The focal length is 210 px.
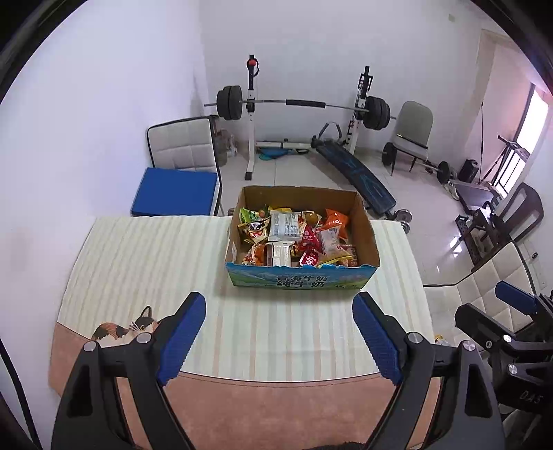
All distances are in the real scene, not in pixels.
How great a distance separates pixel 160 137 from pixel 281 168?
4.151 ft

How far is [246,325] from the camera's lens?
1.358ft

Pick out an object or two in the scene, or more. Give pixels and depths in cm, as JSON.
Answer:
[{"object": "cardboard box", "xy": [297, 277], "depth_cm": 42.6}, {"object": "orange bag", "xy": [335, 218], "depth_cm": 56.2}, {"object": "striped tablecloth", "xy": [138, 249], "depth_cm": 52.1}, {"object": "white packet", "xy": [284, 225], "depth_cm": 51.3}]

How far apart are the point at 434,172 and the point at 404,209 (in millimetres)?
1151

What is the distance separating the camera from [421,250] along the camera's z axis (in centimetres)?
140.4

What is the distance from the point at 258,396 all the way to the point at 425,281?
56.30 inches

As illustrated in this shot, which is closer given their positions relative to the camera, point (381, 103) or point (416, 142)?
point (381, 103)

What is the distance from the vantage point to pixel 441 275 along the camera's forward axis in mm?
1263

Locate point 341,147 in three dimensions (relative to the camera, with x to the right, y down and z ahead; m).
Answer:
(0.634, -0.859, 1.926)

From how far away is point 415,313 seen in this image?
418 millimetres

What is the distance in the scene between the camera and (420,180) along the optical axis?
2.023m

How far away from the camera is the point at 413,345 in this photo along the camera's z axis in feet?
0.228

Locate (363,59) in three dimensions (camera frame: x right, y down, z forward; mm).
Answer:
(798, -1637, 1375)

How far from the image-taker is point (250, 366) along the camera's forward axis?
0.358 m

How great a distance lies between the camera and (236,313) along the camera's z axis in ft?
1.409

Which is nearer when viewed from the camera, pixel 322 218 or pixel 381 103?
pixel 322 218

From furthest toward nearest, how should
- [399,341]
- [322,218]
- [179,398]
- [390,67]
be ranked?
[390,67], [322,218], [179,398], [399,341]

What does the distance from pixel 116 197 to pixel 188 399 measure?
0.896m
